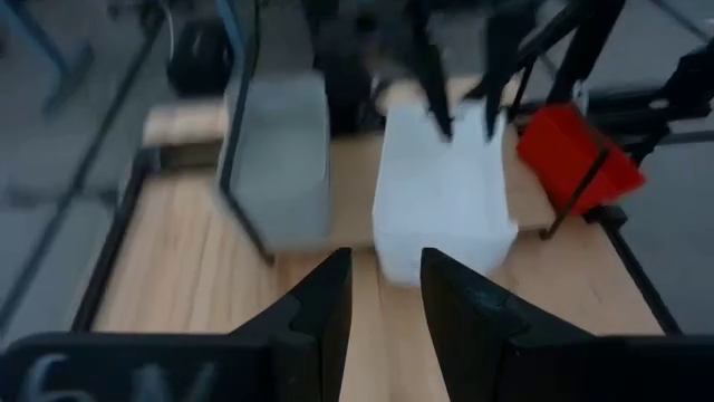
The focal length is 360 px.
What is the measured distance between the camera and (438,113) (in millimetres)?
253

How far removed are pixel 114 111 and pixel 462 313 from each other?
104.75 inches

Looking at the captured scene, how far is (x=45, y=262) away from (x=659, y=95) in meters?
2.14

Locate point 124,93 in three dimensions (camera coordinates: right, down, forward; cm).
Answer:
(-150.4, -71.2, 229.0)

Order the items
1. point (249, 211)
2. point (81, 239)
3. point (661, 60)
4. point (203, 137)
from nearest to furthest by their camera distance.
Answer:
1. point (249, 211)
2. point (203, 137)
3. point (81, 239)
4. point (661, 60)

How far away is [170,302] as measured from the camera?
49.5cm

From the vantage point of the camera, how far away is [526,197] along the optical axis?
1.670 ft

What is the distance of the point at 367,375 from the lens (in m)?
0.42

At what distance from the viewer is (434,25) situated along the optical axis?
23.9 centimetres

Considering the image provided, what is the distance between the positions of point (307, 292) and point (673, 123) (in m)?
0.82

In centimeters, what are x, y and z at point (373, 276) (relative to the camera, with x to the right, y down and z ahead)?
(1.9, 9.9, 49.8)

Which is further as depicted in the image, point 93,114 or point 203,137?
point 93,114

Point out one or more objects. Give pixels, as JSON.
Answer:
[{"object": "baskets", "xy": [384, 262]}]

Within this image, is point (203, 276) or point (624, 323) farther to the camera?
point (203, 276)

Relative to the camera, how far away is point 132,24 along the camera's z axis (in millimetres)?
2859

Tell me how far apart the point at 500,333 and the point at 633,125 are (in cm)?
74.8

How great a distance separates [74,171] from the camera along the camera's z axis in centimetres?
188.5

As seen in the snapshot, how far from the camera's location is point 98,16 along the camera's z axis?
9.758 ft
